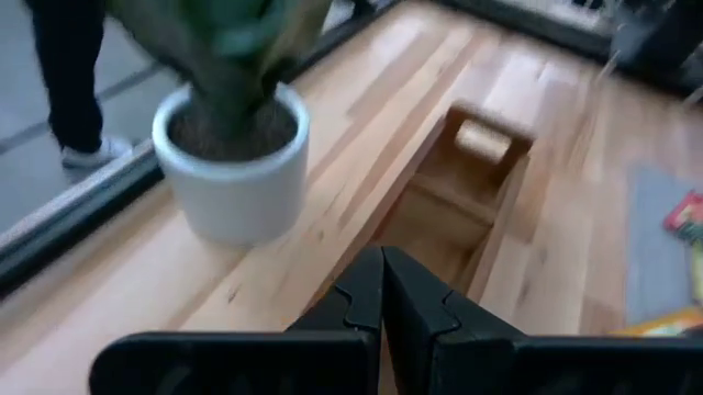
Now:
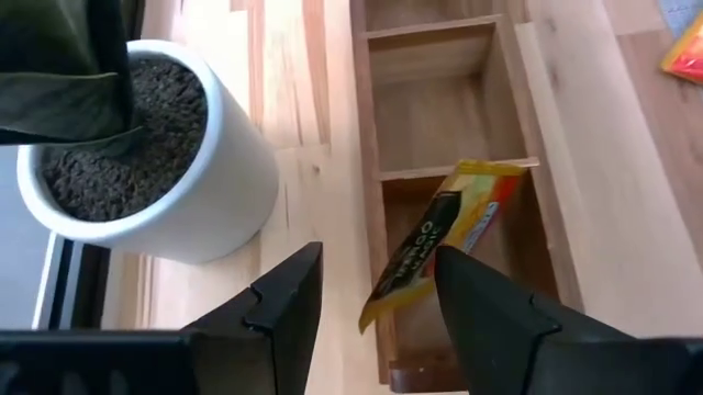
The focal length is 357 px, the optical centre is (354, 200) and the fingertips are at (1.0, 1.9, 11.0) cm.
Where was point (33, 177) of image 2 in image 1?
[167, 114]
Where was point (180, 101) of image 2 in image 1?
[277, 133]
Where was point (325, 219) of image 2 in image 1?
[301, 270]
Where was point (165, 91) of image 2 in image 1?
[275, 124]
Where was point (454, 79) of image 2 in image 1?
[451, 245]
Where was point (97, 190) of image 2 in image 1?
[194, 140]
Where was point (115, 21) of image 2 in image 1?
[286, 69]
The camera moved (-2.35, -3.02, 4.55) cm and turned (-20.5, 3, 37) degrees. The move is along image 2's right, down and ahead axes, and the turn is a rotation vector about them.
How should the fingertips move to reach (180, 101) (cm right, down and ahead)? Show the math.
Same point in image 1: (277, 133)
Lens distortion: small
Without the rotation = (277, 133) rotated by (20.5, -3, -37) degrees = (177, 71)
Disparity in y = 71 − 101 = -30 px
Pixels from centre = 71 − 200 = -129 px
Depth = (focal length × move down − pixels from centre × move ahead) ÷ disparity = (357 × (-3.02) − (-129) × 4.55) ÷ (-30) = (-1078.14 − (-586.95)) ÷ (-30) = -491.19 ÷ (-30) = 16.4 cm
Right of the camera = (x − centre x) × depth ÷ focal length = (180 − 354) × 16.4 ÷ 357 = -8.0 cm
Down from the camera = (y − centre y) × depth ÷ focal length = (101 − 200) × 16.4 ÷ 357 = -4.5 cm
Offset = (right, down, depth) − fingertips = (-8.0, -4.5, 16.4) − (1.0, 1.9, 11.0) = (-9.0, -6.4, 5.4) cm
Between the fingers? no
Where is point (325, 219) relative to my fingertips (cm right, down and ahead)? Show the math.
Same point in image 1: (301, 270)
Lens distortion: small
Without the rotation = (301, 270) rotated by (20.5, -3, -37) degrees = (297, 173)
Disparity in y = 173 − 219 = -46 px
Pixels from centre = 173 − 200 = -27 px
Depth = (focal length × move down − pixels from centre × move ahead) ÷ disparity = (357 × (-3.02) − (-27) × 4.55) ÷ (-46) = (-1078.14 − (-122.85)) ÷ (-46) = -955.29 ÷ (-46) = 20.8 cm
Right of the camera = (x − centre x) × depth ÷ focal length = (325 − 354) × 20.8 ÷ 357 = -1.7 cm
Down from the camera = (y − centre y) × depth ÷ focal length = (219 − 200) × 20.8 ÷ 357 = 1.1 cm
Offset = (right, down, depth) − fingertips = (-1.7, 1.1, 20.8) − (1.0, 1.9, 11.0) = (-2.7, -0.8, 9.8) cm
Between the fingers? no
